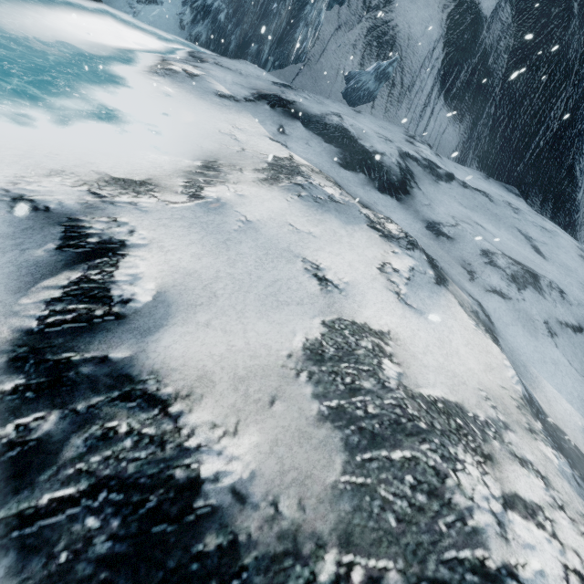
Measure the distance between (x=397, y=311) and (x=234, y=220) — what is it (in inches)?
77.5

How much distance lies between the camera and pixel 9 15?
19.9 ft

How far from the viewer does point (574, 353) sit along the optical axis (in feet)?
15.9

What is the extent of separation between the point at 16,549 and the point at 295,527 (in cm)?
120

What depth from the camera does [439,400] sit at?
82.5 inches

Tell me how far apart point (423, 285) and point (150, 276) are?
2983mm

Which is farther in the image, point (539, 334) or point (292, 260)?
point (539, 334)

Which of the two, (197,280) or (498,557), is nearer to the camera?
(498,557)

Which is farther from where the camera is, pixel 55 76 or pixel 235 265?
pixel 55 76

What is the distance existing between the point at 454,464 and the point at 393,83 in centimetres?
1492

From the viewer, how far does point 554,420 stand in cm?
313

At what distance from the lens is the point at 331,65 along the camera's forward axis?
12344mm

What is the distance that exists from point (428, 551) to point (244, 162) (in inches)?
191

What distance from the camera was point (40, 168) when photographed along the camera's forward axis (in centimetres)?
294

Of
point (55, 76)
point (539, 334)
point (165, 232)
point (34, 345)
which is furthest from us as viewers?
point (55, 76)

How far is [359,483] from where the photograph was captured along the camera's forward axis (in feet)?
5.06

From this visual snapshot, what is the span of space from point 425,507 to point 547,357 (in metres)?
4.16

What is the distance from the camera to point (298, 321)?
2.44m

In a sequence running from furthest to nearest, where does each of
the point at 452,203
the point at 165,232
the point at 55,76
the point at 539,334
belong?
the point at 452,203 > the point at 55,76 > the point at 539,334 > the point at 165,232

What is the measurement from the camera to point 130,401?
166cm

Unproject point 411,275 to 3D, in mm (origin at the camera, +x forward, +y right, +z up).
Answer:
(3561, 1463, 206)

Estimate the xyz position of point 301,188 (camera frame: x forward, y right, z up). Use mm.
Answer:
(4250, 139, 1507)

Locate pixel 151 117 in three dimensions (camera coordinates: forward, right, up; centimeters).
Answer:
(496, -238, 297)
